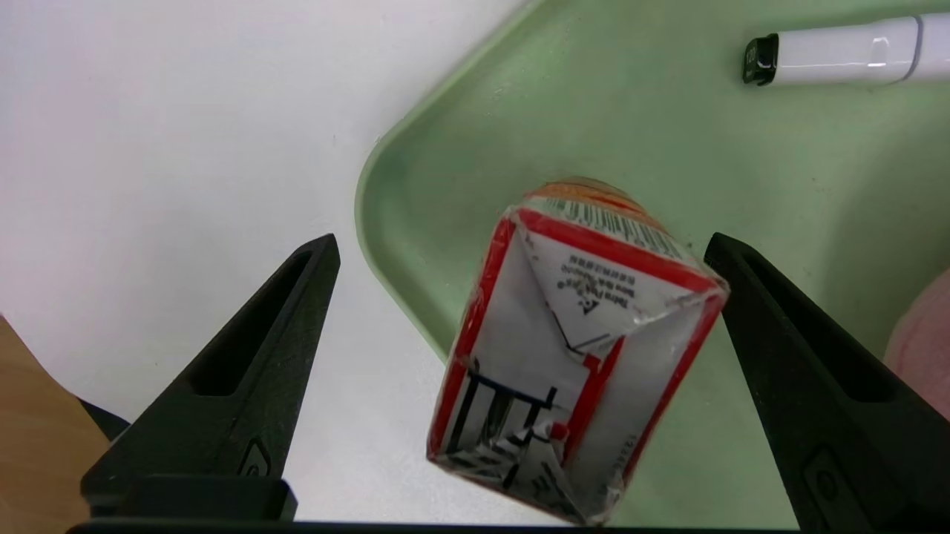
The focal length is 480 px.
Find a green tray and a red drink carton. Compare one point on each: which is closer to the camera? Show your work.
Green tray: pixel (668, 119), depth: about 14.9 cm
Red drink carton: pixel (571, 356), depth: about 7.2 cm
Comparison: 7.2 < 14.9
Answer: red drink carton
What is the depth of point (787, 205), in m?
0.146
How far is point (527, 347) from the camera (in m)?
0.073
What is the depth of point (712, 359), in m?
0.157
